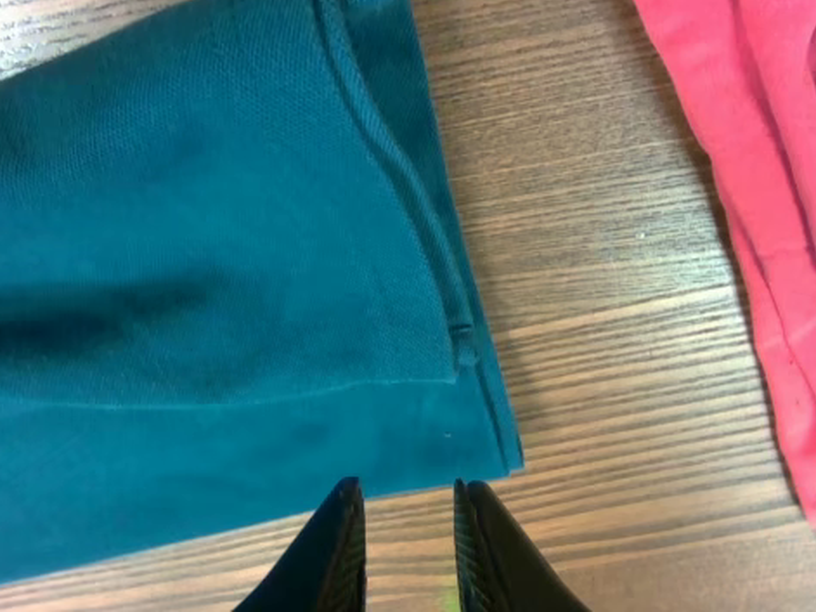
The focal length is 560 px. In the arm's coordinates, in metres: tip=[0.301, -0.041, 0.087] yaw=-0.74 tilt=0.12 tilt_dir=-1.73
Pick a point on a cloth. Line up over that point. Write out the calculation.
Cloth: pixel (182, 333)
Spot straight below the gripper: (405, 273)
Offset right in the picture ≈ -0.070 m
Offset up in the picture ≈ -0.020 m
Picture right, in the arm's axes = (cos(yaw), sin(yaw)) = (cos(-0.74), sin(-0.74)) = (0.738, -0.674)
Picture up, in the arm's axes = (-sin(yaw), cos(yaw)) = (0.674, 0.738)
Move = offset right × picture right + offset up × picture up = -0.070 × (0.738, -0.674) + (-0.020) × (0.674, 0.738) = (-0.065, 0.032) m
Target = tip + move = (0.301, -0.041) + (-0.065, 0.032) = (0.236, -0.009) m
Length of the move = √((-0.065)² + 0.032²) = 0.072 m
Lined up before moving (within 0.02 m)? 0.072 ≥ 0.02, so no
